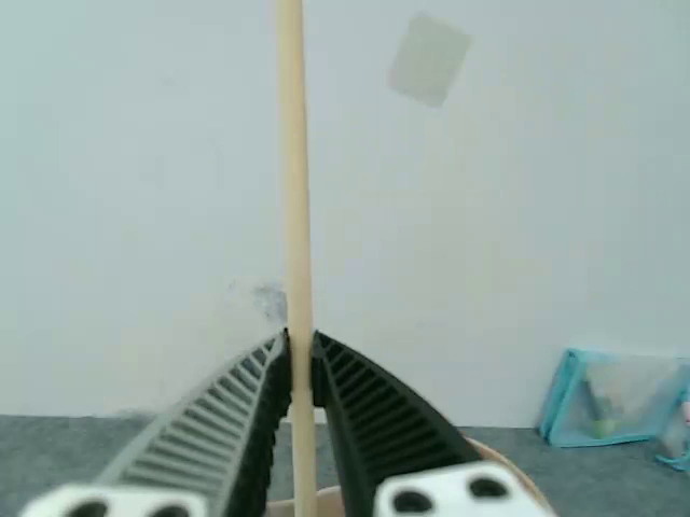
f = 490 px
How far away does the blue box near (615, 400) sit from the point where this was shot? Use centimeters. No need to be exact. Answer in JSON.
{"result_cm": 58}

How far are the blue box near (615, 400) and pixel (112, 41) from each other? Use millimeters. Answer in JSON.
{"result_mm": 620}

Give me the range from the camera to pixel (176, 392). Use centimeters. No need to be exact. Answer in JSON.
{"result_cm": 46}

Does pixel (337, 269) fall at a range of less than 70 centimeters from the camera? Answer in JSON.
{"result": true}

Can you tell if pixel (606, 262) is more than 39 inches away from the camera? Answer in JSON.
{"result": false}

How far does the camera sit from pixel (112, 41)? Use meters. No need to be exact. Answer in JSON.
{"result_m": 0.33}

